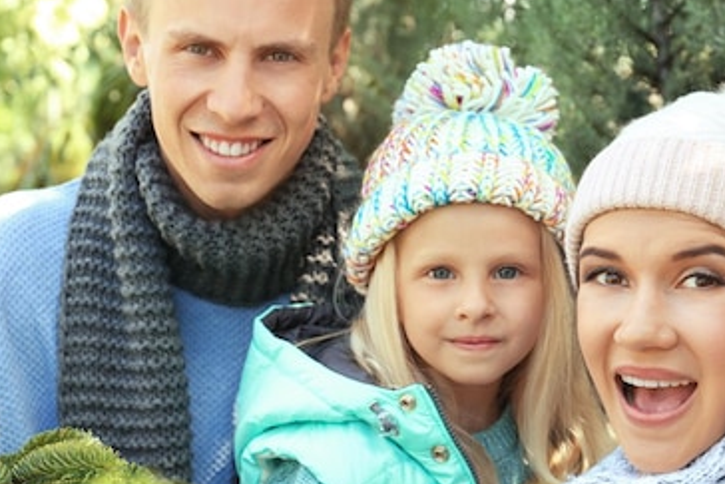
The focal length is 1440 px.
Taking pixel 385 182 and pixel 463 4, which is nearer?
pixel 385 182

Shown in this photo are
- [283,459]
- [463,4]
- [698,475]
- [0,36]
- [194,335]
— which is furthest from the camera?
[0,36]

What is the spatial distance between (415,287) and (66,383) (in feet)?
2.35

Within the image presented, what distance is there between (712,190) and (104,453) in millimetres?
889

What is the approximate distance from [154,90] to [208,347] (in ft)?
1.75

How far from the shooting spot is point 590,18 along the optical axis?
11.6 ft

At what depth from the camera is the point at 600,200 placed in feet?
6.62

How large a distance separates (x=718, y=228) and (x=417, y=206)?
72 centimetres

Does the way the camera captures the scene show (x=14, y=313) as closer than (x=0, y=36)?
Yes

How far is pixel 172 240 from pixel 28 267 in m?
0.31

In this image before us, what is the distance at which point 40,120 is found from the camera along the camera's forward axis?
6.75m

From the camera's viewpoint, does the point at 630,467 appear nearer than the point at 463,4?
Yes

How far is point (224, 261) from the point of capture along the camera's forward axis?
286 centimetres

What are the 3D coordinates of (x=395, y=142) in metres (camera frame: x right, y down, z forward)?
(0.06, -0.19, 2.73)

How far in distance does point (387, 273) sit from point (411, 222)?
11 cm

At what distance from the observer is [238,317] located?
2960 millimetres

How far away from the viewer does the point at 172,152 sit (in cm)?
291

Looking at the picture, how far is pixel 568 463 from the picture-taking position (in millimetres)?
2731

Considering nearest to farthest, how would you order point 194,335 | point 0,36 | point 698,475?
point 698,475 → point 194,335 → point 0,36

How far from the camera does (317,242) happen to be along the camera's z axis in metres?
3.01

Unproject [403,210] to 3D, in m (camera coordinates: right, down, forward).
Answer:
(0.07, -0.06, 2.57)

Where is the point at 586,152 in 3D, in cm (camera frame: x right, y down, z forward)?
(56, -22, 359)

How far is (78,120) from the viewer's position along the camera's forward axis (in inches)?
238
